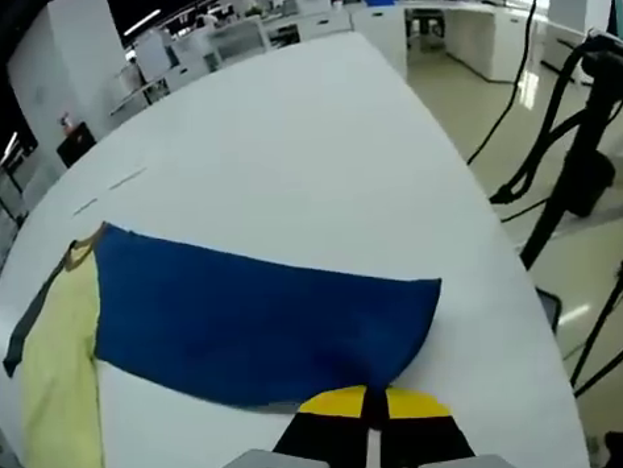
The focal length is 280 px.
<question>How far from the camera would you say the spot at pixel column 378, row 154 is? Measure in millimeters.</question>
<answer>261 mm.</answer>
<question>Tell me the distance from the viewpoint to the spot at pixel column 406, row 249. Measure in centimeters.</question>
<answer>18.4 cm.</answer>
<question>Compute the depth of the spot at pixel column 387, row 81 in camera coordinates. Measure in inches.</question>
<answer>15.2 in.</answer>
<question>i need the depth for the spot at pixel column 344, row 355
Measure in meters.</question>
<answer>0.133 m.</answer>
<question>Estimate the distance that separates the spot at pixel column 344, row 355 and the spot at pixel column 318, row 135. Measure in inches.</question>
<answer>10.1 in.</answer>
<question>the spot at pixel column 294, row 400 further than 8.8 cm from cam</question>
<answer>Yes.</answer>
